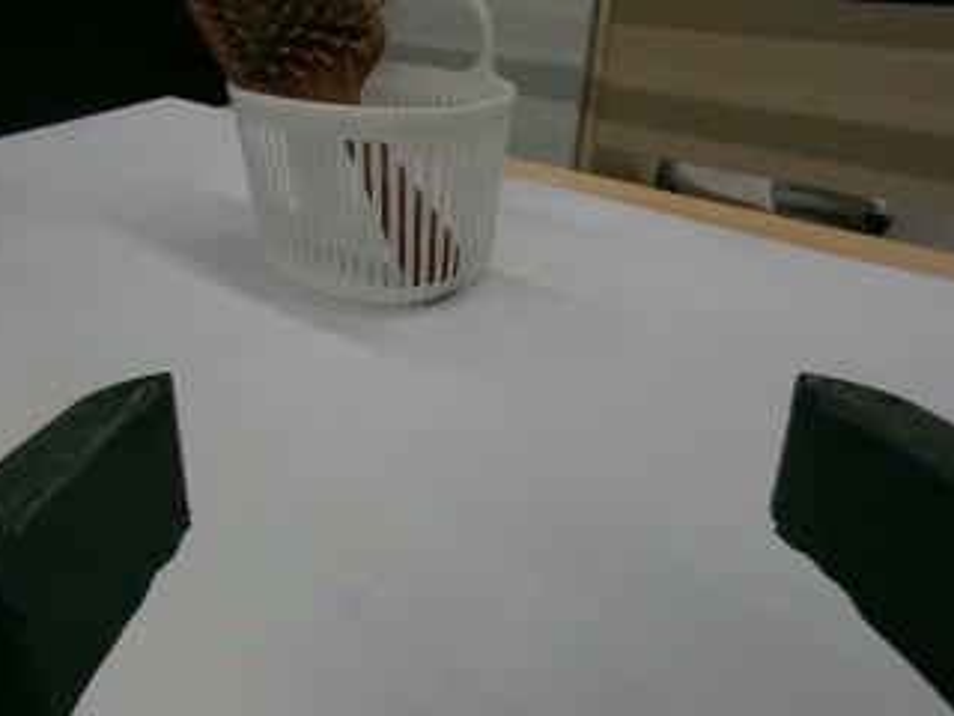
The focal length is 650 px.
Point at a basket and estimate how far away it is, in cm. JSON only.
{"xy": [374, 174], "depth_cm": 27.6}
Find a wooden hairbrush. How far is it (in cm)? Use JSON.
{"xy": [299, 49], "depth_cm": 30.0}
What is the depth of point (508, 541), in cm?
20.3
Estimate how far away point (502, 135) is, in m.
0.295
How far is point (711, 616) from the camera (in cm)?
18.2
